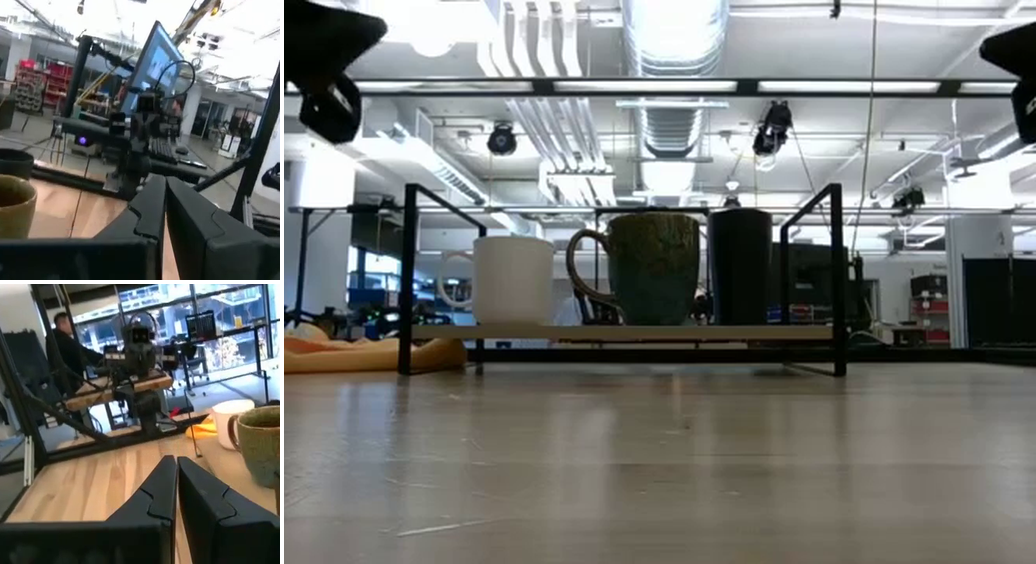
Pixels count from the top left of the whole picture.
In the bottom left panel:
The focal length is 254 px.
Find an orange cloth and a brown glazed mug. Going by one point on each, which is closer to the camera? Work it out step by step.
Orange cloth: pixel (199, 428), depth ≈ 76.8 cm
Brown glazed mug: pixel (273, 442), depth ≈ 37.0 cm
Depths: 37.0 < 76.8
Closer to the camera: brown glazed mug
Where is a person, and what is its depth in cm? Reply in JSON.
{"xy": [69, 349], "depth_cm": 241.9}
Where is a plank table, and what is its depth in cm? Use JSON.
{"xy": [97, 482], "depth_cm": 64.1}
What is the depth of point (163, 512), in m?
0.061
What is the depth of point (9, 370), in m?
0.693
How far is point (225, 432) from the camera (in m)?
0.544
